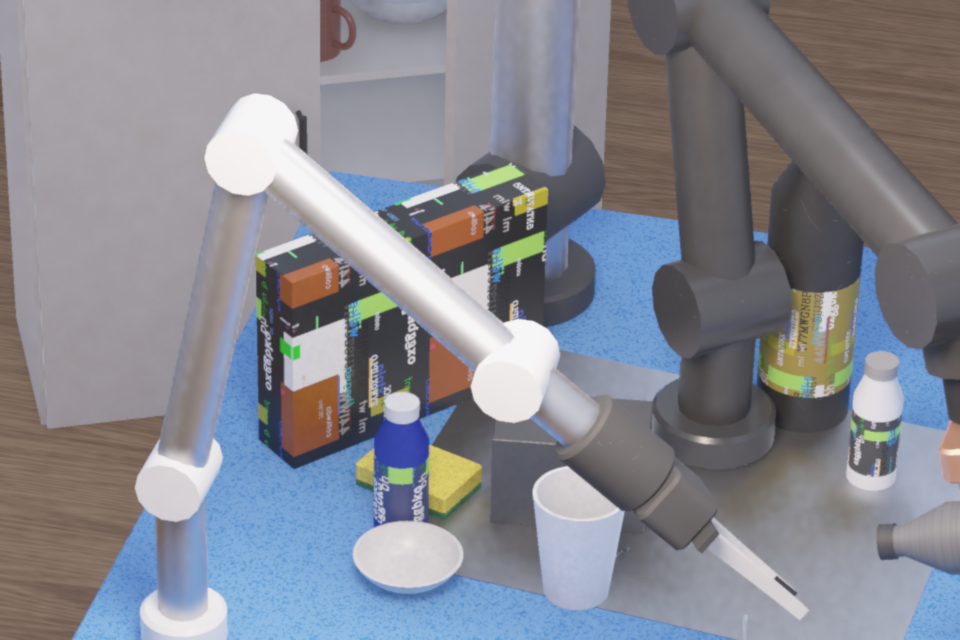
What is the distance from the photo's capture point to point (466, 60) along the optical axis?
14.386 ft

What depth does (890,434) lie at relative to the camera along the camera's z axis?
3207 mm

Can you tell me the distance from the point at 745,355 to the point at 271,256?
44.0cm

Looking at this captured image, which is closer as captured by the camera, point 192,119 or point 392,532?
point 392,532

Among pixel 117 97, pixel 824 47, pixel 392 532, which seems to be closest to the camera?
pixel 392 532

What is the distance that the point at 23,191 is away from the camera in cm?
470.9

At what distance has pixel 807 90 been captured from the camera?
2964mm

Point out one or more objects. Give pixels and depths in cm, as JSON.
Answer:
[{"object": "box", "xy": [369, 341], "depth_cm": 322.8}]

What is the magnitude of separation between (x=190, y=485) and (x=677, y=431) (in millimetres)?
542

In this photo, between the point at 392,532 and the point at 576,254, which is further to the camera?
the point at 576,254

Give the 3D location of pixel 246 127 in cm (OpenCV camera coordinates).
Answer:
(-17.9, -14.7, 271.8)

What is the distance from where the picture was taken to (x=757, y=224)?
17.447 ft

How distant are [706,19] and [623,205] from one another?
7.542 ft

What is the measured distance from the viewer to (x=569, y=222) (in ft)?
11.259

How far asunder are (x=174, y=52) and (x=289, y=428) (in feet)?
4.668

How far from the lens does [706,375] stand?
3.230 meters

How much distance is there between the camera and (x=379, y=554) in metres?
3.128

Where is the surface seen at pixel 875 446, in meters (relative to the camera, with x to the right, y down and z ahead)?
(0.357, 0.114, 3.211)
